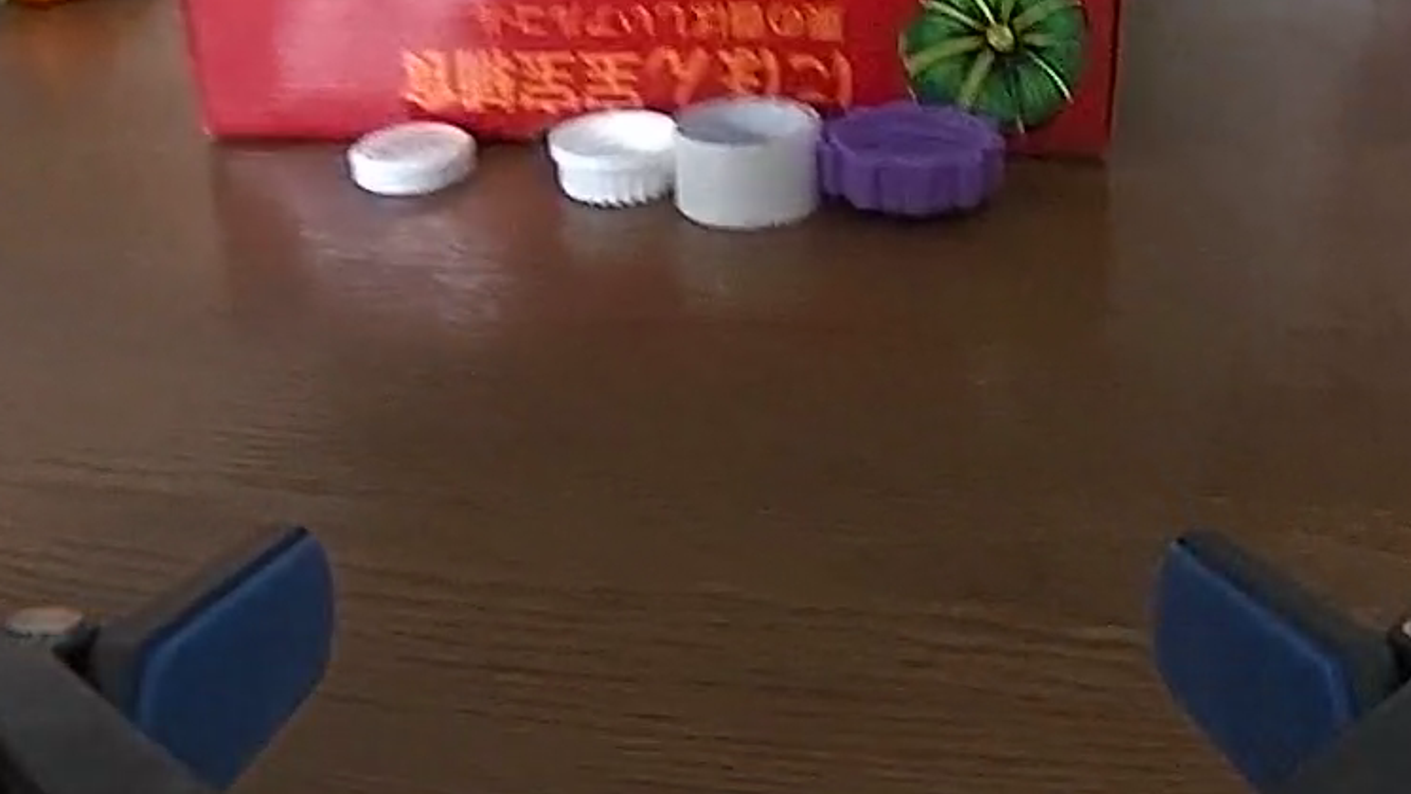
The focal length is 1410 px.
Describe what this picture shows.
A gripper with two open jaws faces a row of plastic caps in front of a box on a brown wood-grain table.
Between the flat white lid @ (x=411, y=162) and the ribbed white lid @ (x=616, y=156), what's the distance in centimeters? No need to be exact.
About 7 centimeters.
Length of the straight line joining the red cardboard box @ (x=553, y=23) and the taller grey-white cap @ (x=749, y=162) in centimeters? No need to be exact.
About 9 centimeters.
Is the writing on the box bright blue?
No, the writing on the box is orange.
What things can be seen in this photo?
There are three white or greyish caps, a purple cap, a red box with a green pumpkin-like picture, a brown table and two blue-padded gripper jaws.
